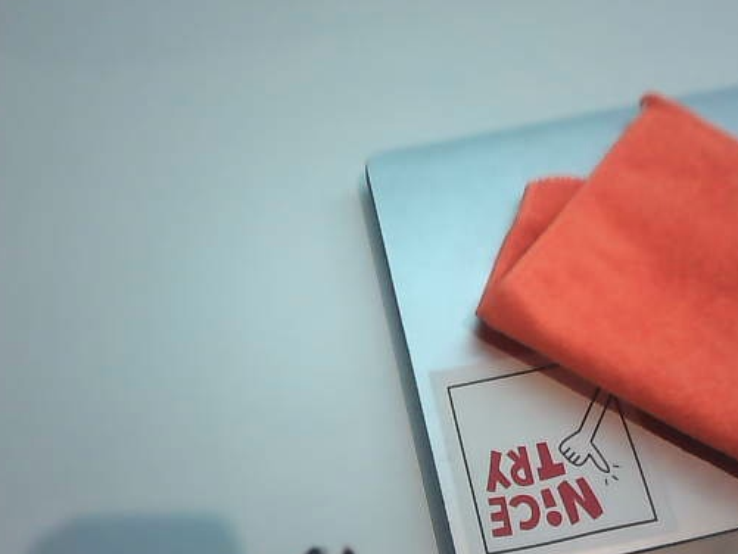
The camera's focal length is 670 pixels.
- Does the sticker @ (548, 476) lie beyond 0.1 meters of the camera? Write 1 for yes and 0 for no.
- 1
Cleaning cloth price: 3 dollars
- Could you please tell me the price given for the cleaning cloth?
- 3 dollars
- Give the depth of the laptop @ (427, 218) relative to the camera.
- roughly 0.353 meters
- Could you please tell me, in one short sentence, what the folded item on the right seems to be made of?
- It seems to be made of soft fabric.
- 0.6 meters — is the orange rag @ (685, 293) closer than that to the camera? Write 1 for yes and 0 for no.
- 1
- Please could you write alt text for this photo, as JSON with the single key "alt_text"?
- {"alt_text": "A folded orange cloth lying on a silver laptop that has a white sticker with red lettering and a drawn hand."}
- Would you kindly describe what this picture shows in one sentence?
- A folded orange cloth rests on a silver laptop with a "Nice Try" sticker, on a pale surface.
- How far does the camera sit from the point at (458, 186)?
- roughly 0.360 meters
